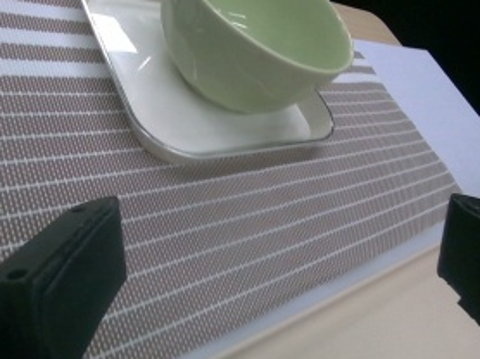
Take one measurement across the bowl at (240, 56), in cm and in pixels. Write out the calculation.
True span ≈ 11.2 cm
Edges: (168, 48), (351, 48)
Span in the image = 351 - 168 = 183 px
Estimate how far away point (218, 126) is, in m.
0.23
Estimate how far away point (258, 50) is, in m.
0.18
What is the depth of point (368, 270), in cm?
23.2
